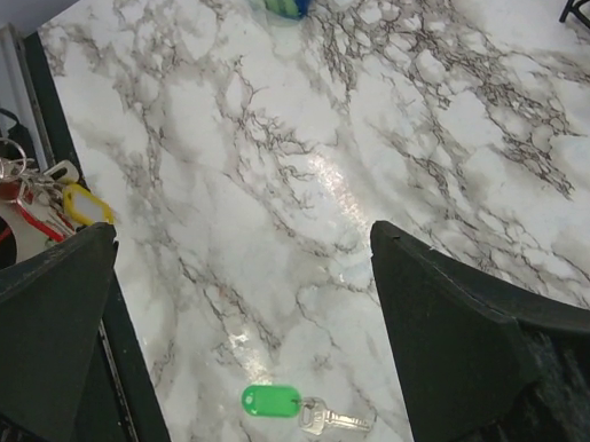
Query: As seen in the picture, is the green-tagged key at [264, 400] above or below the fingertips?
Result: Below.
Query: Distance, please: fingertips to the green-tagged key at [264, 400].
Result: Roughly 26.4 cm.
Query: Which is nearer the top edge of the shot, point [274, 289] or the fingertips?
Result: The fingertips.
